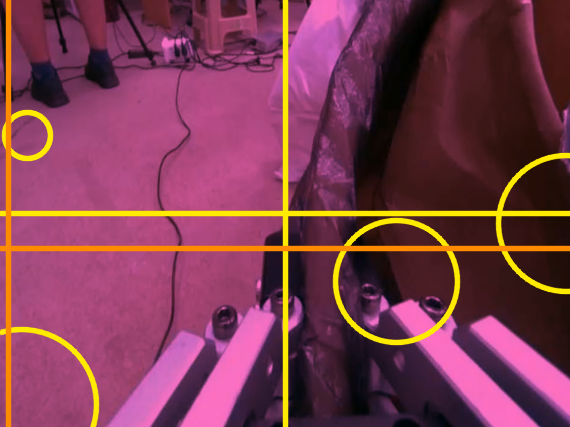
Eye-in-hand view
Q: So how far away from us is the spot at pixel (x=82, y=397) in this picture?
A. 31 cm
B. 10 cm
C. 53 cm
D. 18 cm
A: C
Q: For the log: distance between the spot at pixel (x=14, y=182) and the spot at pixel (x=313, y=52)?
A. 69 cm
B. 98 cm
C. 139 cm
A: B
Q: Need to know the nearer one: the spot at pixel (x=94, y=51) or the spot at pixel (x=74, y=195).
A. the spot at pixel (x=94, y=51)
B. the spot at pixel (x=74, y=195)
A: B
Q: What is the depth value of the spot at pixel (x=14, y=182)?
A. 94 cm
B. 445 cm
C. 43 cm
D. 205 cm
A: A
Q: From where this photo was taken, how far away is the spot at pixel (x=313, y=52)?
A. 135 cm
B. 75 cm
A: B
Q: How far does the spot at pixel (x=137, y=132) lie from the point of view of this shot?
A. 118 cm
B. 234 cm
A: A
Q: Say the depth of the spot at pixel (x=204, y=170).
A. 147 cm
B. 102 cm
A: B
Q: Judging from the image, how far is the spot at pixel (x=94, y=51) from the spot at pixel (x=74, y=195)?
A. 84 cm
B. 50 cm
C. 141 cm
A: A
